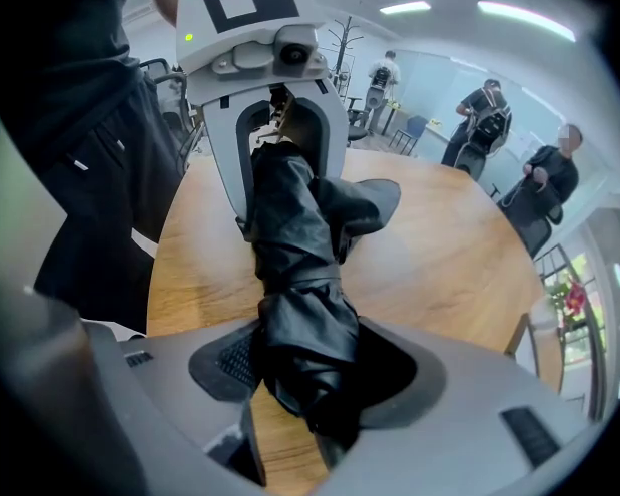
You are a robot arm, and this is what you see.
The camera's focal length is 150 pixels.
Q: How much distance separates the camera from the spot at pixel 438,166?
A: 37.5 cm
Q: what depth is the spot at pixel 264,184 at
A: 9.9 cm
Q: Of the spot at pixel 243,178 and the spot at pixel 384,121, which has the smaller depth?
A: the spot at pixel 243,178
